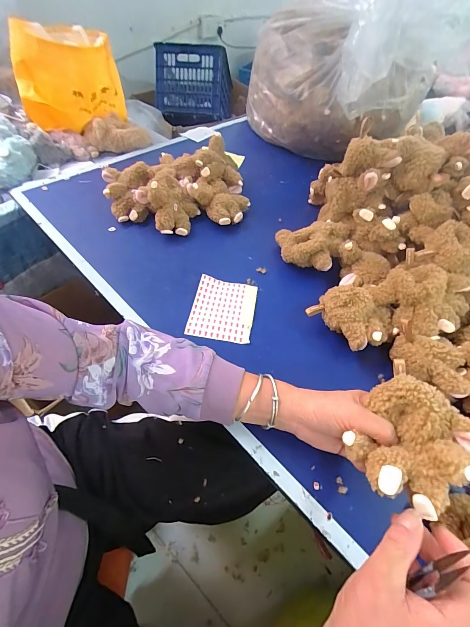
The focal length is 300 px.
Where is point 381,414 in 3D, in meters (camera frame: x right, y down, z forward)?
(0.149, 0.103, 0.308)

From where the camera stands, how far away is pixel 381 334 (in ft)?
1.386

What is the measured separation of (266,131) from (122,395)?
0.776 metres

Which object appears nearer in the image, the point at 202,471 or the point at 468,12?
the point at 202,471

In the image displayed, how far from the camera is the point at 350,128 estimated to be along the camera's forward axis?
701 millimetres

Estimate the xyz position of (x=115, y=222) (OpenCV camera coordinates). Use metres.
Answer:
(-0.236, -0.180, 0.600)

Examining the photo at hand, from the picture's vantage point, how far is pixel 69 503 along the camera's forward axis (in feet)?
1.272

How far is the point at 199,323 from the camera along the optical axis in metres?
0.476

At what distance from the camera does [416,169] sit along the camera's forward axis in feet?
1.579

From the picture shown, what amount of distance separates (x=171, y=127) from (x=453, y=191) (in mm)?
1250

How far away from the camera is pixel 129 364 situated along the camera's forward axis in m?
0.347

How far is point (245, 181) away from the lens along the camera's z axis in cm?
74.9

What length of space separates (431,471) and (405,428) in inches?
1.60

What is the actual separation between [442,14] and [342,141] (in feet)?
0.830

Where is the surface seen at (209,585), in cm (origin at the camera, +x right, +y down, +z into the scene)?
(-5.9, 62.1, 69.1)

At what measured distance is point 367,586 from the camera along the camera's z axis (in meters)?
0.229

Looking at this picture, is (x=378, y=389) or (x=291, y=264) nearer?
(x=378, y=389)

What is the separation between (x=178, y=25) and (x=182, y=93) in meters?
0.610

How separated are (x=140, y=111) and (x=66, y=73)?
0.769 meters

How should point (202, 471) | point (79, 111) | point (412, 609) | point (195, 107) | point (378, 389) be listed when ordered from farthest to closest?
point (195, 107) > point (79, 111) > point (202, 471) > point (378, 389) > point (412, 609)

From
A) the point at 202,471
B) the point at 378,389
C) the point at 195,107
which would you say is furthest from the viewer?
the point at 195,107

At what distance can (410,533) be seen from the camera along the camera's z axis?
24.1 centimetres
